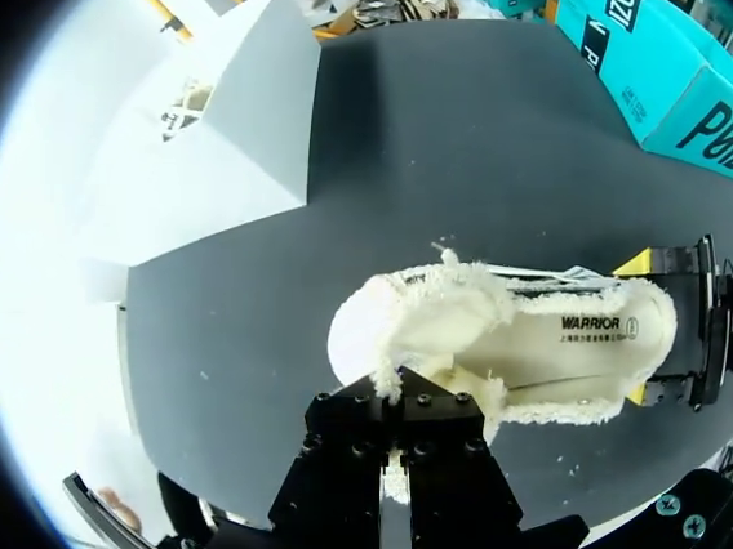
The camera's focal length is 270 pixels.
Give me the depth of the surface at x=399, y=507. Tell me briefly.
Approximately 17.7 cm.
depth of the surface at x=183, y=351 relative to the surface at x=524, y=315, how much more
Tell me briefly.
Roughly 13.0 cm farther from the camera.
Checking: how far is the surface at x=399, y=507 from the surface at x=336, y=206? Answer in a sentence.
That's roughly 28.3 cm.
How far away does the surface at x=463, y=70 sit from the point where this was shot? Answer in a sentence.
It's roughly 23.2 cm from the lens.
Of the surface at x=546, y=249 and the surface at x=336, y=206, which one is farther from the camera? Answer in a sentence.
The surface at x=336, y=206 sits farther back.
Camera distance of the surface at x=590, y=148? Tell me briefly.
Roughly 17.9 cm from the viewpoint.
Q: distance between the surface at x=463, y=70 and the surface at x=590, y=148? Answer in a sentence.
I get 16.5 cm.
